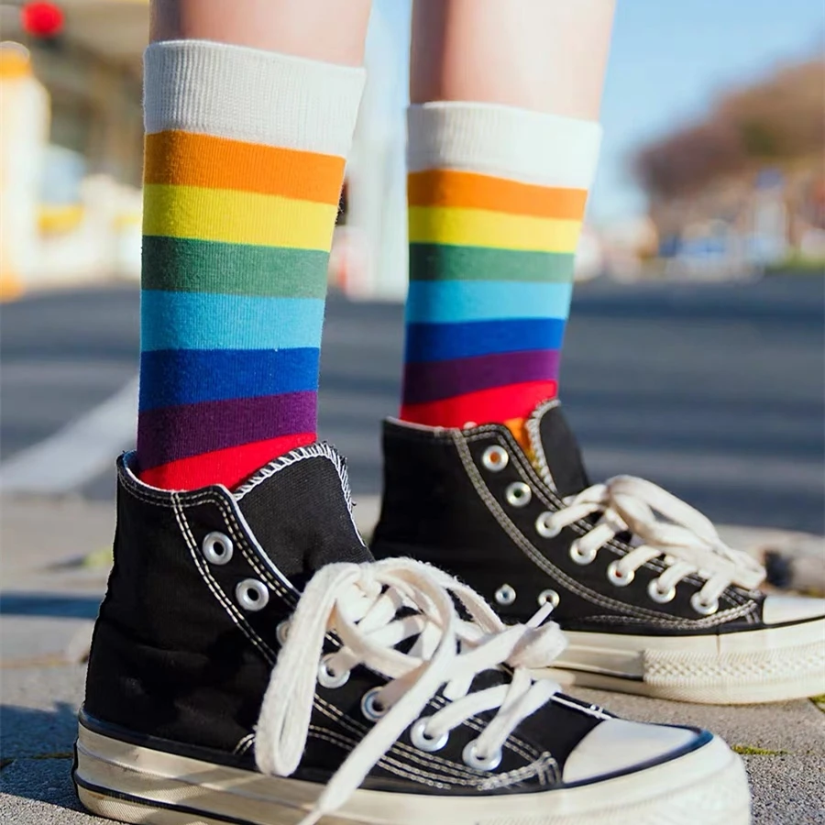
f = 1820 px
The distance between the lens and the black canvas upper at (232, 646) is 27 inches.
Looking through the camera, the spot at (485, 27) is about 35 inches away.
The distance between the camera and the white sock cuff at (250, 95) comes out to 28 inches.
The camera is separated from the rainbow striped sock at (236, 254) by 28 inches.
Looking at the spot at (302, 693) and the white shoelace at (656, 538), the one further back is the white shoelace at (656, 538).
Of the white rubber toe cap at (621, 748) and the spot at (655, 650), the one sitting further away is the spot at (655, 650).
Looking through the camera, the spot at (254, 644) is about 27 inches away.
